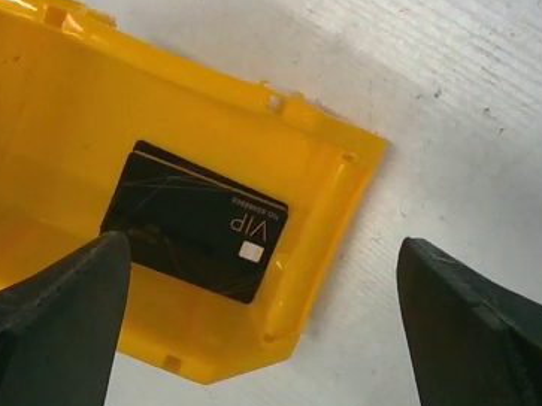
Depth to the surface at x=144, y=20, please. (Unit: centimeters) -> About 32.9 centimeters.
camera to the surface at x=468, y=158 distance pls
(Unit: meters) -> About 0.277 meters.
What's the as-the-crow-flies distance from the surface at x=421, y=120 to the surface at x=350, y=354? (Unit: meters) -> About 0.126 meters.
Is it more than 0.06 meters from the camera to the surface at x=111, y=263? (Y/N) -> Y.
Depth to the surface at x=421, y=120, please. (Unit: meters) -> About 0.282 meters.
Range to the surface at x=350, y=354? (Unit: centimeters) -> About 31.0 centimeters.
